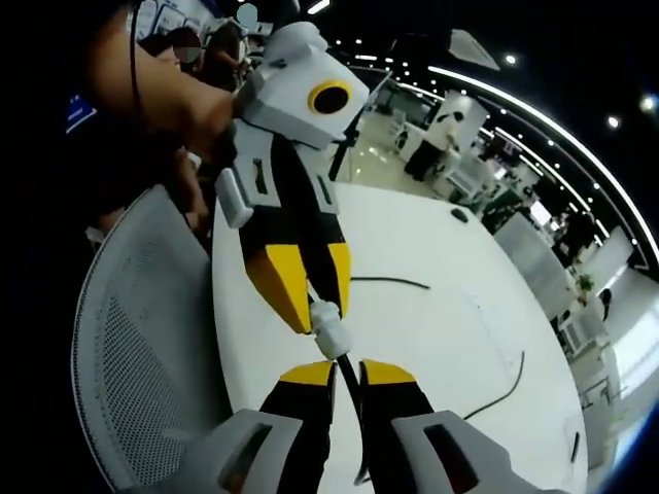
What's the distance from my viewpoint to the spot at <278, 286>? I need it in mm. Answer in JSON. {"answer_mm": 102}
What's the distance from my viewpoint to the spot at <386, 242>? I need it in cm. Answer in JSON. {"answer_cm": 54.1}
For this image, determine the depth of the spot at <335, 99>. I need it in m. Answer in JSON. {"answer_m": 0.110}
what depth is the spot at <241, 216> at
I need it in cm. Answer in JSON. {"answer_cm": 9.5}
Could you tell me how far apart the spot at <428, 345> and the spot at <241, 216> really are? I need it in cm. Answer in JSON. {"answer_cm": 39.7}
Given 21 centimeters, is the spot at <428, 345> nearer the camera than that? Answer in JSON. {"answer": false}
